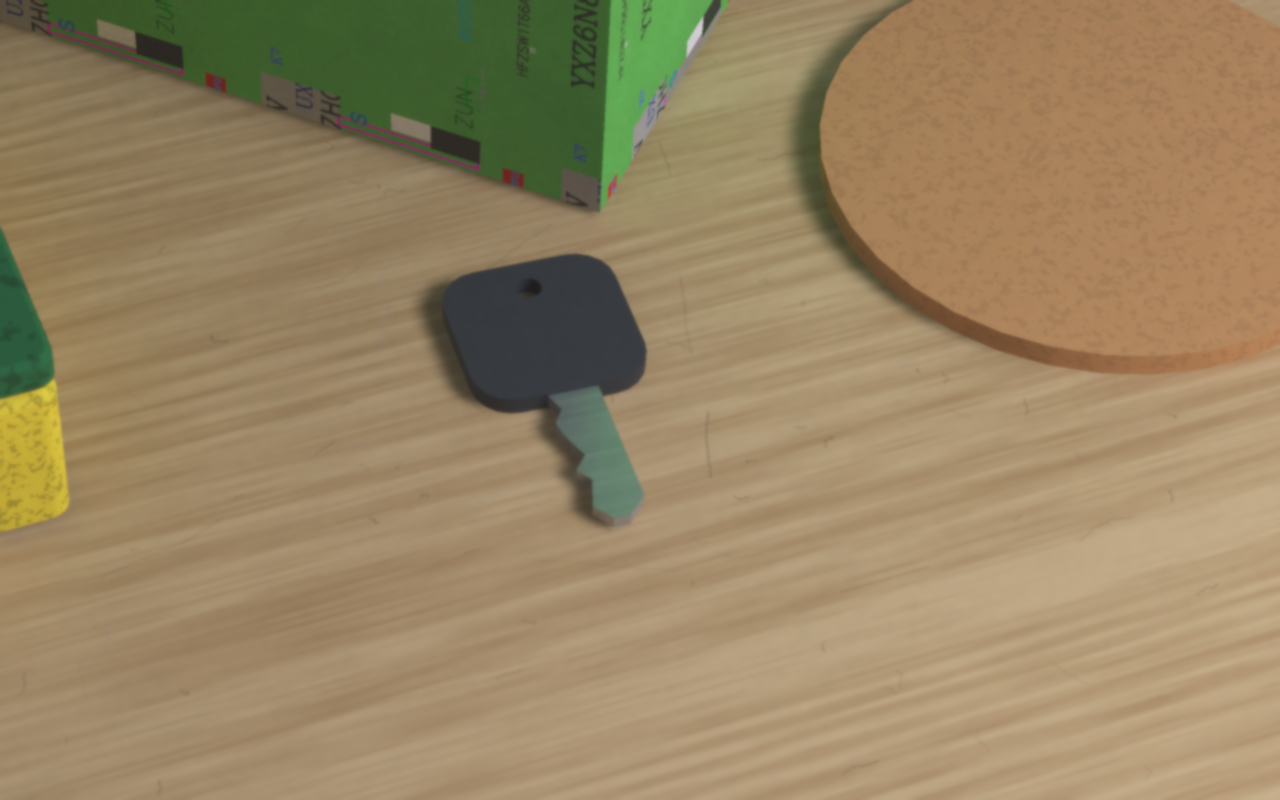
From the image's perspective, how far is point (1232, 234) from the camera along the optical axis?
21.23 inches

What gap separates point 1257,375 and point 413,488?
0.128 metres

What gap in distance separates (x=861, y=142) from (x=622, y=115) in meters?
0.040

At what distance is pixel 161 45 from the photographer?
55.4 centimetres

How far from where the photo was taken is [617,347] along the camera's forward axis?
0.518 metres

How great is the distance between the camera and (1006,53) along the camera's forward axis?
0.565 m

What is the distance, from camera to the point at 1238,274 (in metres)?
0.533

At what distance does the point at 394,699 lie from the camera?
1.562ft

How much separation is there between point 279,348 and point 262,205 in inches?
1.20

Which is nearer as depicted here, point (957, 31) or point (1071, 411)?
point (1071, 411)

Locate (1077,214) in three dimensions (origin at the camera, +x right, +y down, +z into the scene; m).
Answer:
(0.067, -0.029, 0.541)

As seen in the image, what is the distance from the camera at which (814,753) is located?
0.473 m

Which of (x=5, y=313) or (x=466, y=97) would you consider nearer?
(x=5, y=313)

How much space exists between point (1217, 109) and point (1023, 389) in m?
0.068

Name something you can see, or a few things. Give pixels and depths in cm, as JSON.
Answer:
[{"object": "key", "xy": [555, 359], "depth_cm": 51.6}]

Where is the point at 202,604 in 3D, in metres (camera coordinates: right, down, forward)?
(-0.060, 0.028, 0.486)

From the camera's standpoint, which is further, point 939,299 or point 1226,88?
point 1226,88

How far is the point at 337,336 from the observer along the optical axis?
522 mm
